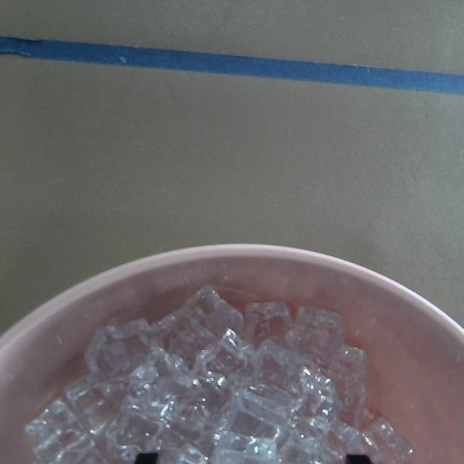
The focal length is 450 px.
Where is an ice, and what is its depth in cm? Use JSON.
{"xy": [267, 319], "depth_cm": 19.0}
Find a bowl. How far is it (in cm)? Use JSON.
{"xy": [443, 393], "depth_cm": 16.3}
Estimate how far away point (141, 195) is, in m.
0.228
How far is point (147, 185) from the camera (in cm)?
22.8
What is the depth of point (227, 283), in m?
0.175
